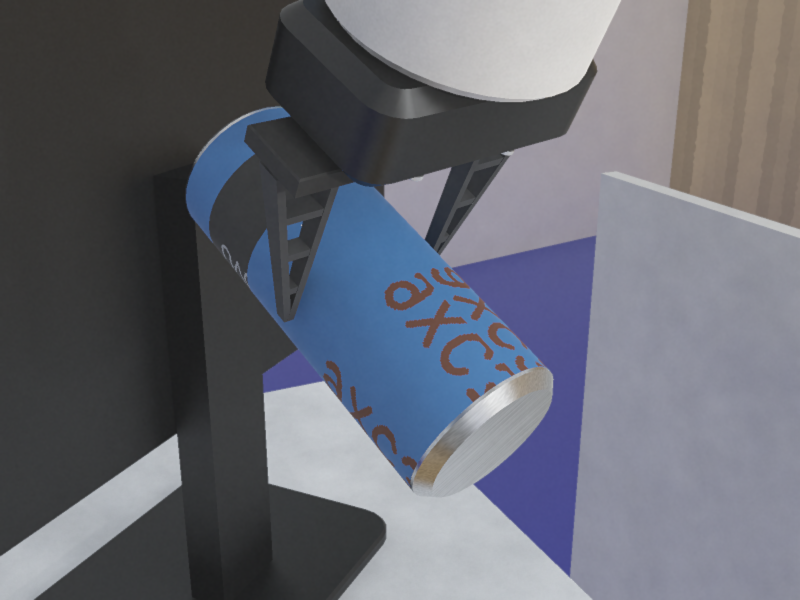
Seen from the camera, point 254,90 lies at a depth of five hundred seventy-three millimetres.
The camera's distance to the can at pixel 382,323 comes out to two hundred sixty-four millimetres.
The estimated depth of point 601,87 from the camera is three thousand nine hundred fifty-five millimetres.
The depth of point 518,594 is six hundred nine millimetres.
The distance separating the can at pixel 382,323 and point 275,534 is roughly four hundred twenty-eight millimetres.
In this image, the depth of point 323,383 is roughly nine hundred seven millimetres.
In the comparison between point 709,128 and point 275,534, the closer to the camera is point 275,534.
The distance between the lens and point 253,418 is five hundred seventy-eight millimetres.
